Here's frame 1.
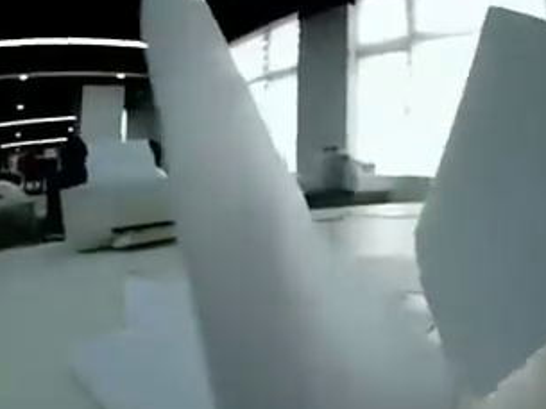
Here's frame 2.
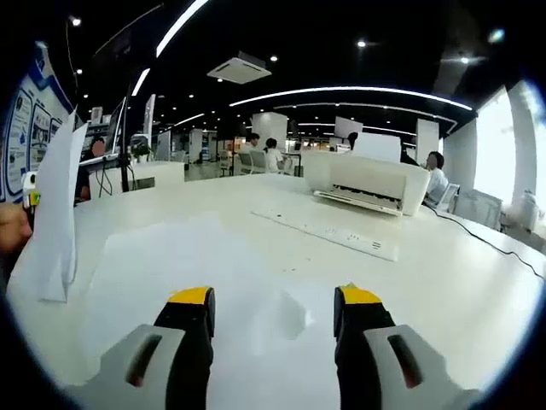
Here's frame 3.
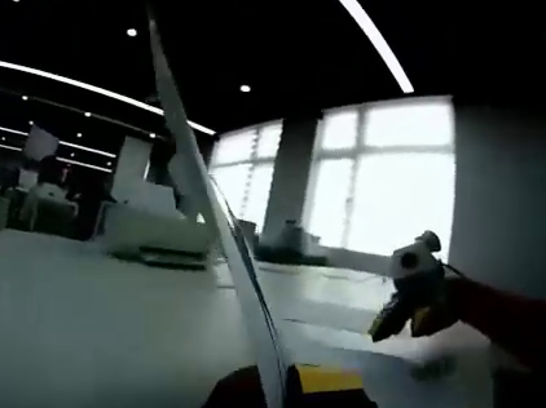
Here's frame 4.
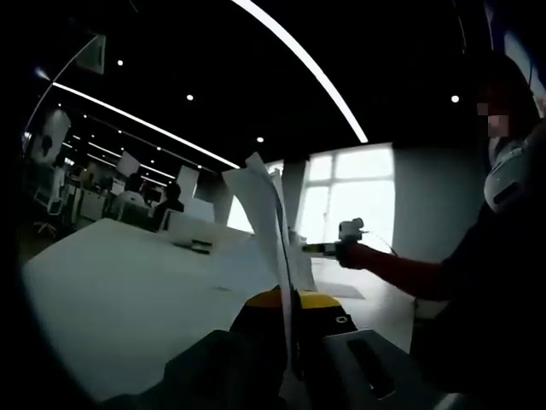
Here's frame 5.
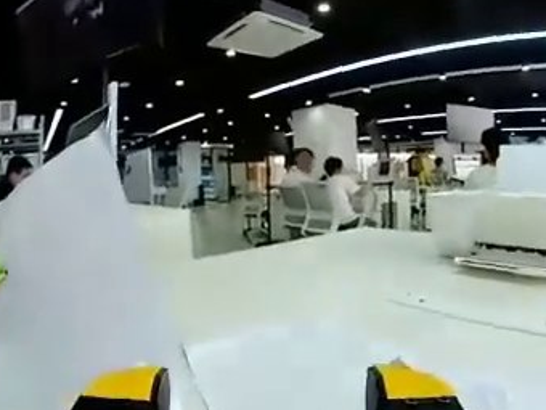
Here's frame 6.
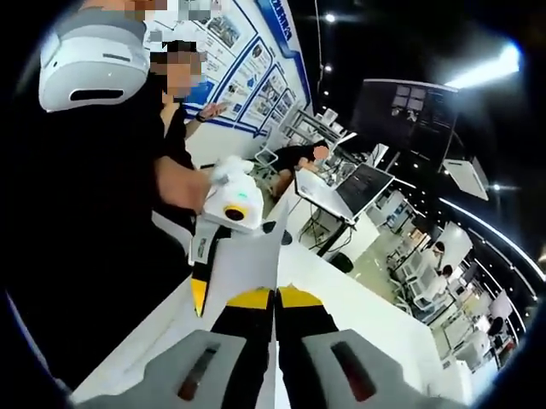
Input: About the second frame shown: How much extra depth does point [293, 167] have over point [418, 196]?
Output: It's 324 cm farther away.
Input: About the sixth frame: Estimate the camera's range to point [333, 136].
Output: Its depth is about 435 cm.
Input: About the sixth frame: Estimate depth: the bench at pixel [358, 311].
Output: 43 cm, roughly.
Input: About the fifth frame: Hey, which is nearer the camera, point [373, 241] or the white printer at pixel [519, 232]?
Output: The nearer one is the white printer at pixel [519, 232].
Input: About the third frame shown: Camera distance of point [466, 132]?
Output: Around 214 cm.
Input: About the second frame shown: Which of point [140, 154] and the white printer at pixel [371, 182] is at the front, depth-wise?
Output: The white printer at pixel [371, 182] is closer.
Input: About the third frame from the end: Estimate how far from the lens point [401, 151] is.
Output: Depth: 235 cm.
